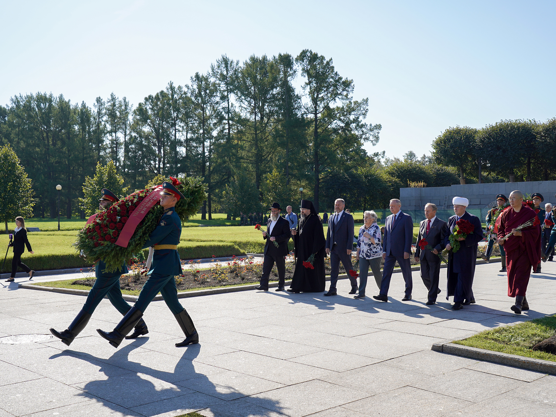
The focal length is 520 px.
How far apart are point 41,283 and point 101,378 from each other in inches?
334

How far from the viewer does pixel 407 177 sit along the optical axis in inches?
2617

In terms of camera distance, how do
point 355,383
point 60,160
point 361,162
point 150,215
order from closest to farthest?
point 355,383, point 150,215, point 361,162, point 60,160

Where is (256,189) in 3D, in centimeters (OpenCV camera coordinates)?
(-218, -192, 5320)

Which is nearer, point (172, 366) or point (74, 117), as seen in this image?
point (172, 366)

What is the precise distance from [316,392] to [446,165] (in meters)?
61.7

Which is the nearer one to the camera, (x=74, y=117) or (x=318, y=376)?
(x=318, y=376)

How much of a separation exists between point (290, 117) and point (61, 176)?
118 feet

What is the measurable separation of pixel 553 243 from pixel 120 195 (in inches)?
1377

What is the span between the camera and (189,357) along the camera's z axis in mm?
5721

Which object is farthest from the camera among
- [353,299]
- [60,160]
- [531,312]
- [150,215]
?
[60,160]

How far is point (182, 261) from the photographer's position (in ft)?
56.0

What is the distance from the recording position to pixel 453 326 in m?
7.18

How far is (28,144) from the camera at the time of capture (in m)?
71.2

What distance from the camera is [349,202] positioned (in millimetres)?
58708

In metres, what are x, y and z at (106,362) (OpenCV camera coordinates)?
(-1.83, 1.64, 5.59)

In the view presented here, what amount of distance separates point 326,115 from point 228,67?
13.0m

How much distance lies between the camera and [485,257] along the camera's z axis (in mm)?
11839

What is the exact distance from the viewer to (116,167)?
221ft

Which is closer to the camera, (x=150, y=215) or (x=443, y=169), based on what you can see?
(x=150, y=215)

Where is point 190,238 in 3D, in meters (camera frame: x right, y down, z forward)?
(-4.00, 1.39, 23.87)

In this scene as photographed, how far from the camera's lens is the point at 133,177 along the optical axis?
2716 inches

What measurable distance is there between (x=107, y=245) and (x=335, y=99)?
5282 centimetres
